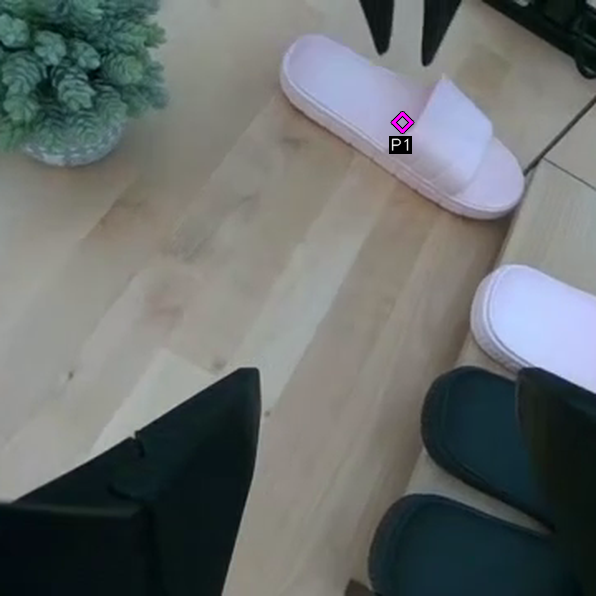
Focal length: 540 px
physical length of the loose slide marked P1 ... 10.0 inches
